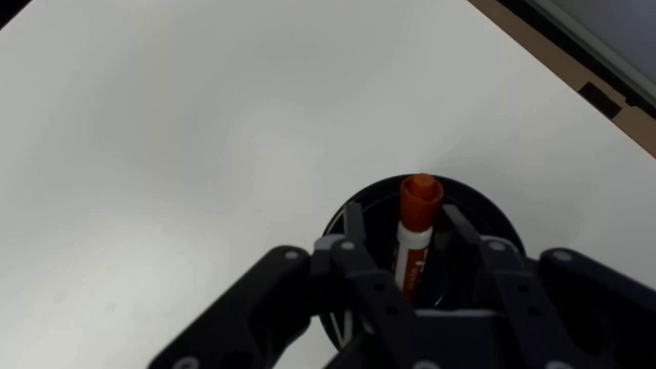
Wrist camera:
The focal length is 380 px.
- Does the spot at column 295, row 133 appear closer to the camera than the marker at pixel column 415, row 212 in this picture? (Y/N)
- N
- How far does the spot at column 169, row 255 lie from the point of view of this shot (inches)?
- 10.8 in
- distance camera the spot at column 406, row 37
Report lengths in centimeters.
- 28.9 cm
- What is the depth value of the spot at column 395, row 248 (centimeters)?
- 19.9 cm
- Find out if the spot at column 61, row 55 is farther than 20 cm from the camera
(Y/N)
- Y
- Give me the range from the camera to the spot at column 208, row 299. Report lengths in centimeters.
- 27.1 cm
